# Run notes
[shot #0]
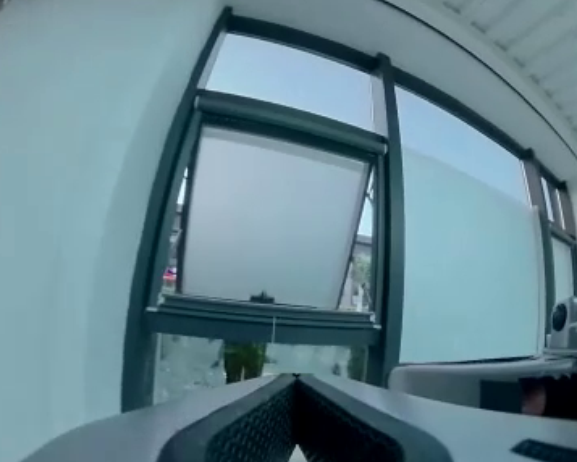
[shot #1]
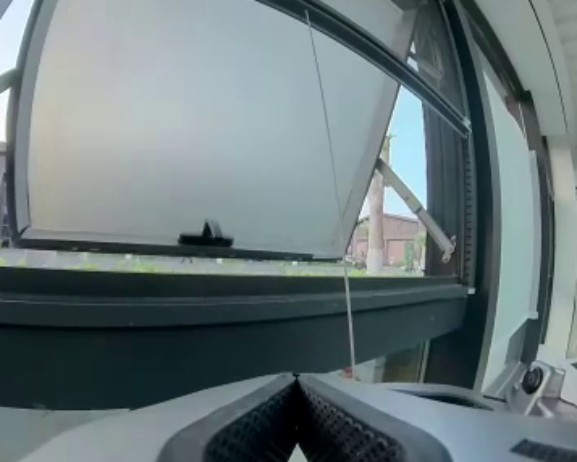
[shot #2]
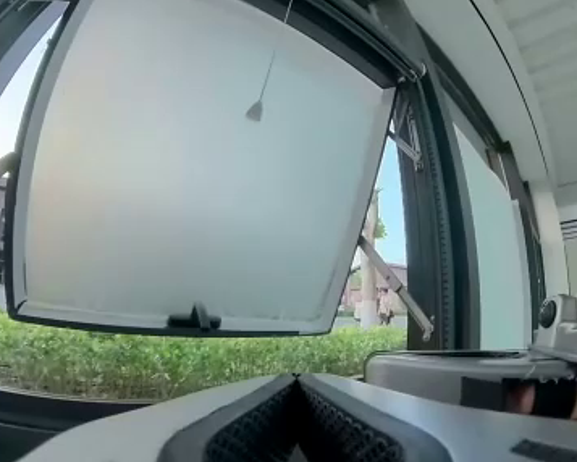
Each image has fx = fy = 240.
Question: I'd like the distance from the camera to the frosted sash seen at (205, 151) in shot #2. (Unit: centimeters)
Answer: Approx. 48.1 cm.

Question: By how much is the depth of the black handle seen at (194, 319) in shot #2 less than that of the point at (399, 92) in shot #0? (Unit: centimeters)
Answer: 82.1 cm.

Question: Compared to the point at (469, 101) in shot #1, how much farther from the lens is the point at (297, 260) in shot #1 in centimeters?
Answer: Approx. 21.3 cm.

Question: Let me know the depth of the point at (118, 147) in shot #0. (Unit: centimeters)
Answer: Approx. 51.6 cm.

